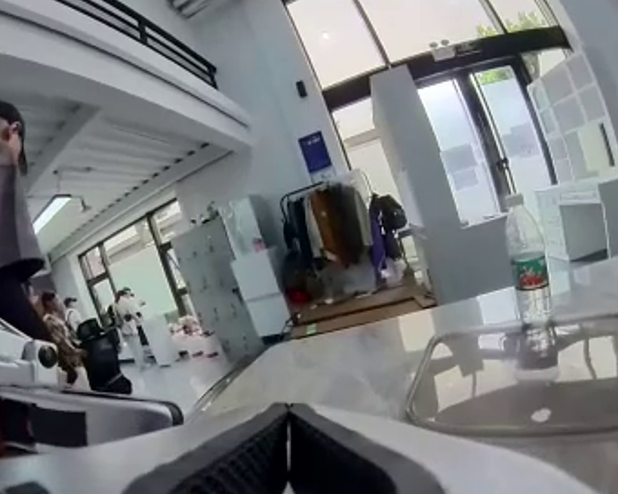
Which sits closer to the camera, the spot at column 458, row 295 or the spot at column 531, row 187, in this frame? The spot at column 458, row 295.
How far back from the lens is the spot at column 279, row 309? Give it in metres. 2.98 m.
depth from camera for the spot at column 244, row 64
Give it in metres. 3.32 m.
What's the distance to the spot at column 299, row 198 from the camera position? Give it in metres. 2.96 m.
